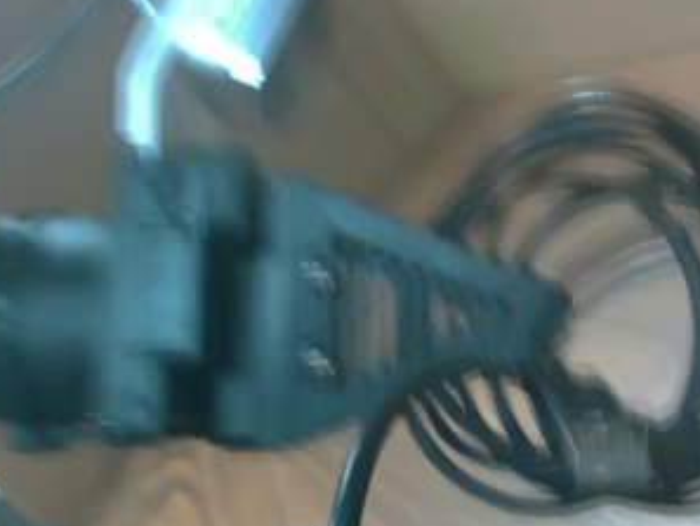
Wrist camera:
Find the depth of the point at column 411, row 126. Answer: 103.1 cm
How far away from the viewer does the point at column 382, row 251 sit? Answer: 18.6 cm
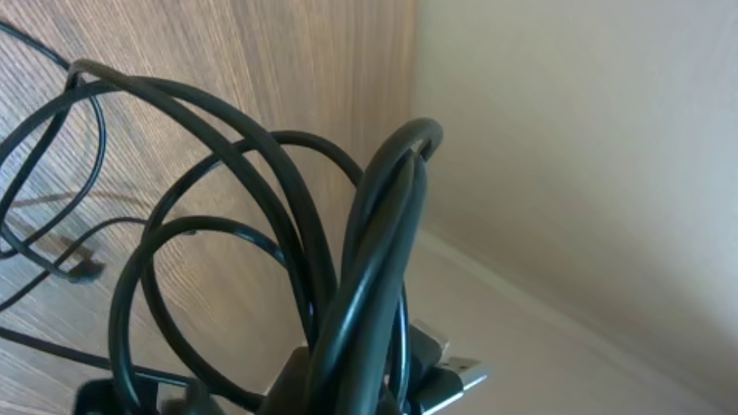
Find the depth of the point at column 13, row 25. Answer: 20.5 cm
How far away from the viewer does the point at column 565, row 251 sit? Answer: 74.0 cm
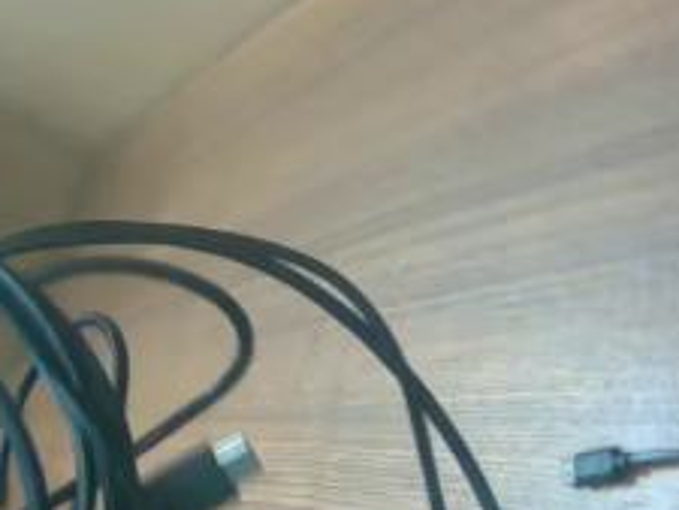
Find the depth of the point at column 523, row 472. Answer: 36.1 cm
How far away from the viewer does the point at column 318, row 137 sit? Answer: 61.8 cm
